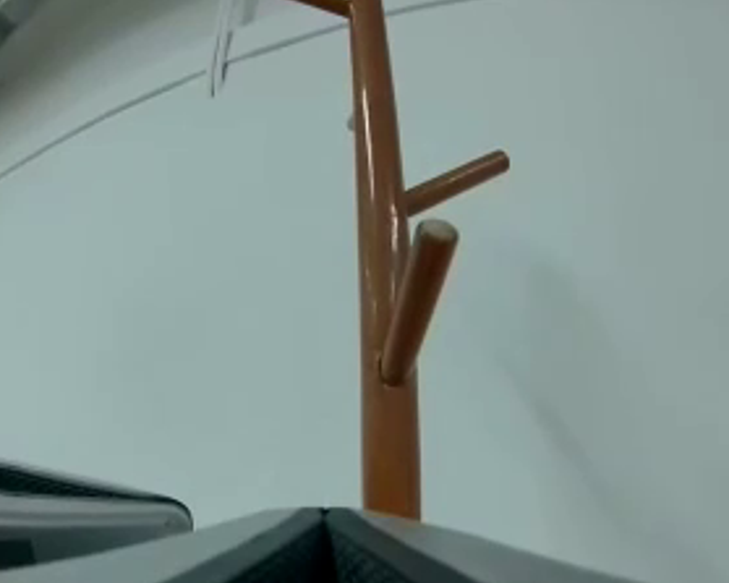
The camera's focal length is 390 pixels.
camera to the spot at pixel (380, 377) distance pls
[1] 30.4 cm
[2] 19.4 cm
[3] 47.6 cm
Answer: 2
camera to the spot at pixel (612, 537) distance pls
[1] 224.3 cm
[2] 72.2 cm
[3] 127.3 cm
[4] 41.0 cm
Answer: 4
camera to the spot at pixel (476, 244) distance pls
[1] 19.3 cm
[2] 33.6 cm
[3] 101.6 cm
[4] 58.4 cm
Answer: 4
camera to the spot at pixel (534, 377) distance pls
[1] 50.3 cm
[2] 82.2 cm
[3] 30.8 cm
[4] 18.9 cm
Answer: 1
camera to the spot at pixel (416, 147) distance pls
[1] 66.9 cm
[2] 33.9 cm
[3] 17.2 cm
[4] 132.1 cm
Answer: 1
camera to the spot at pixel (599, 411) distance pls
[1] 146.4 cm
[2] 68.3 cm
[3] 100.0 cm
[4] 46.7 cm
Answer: 4
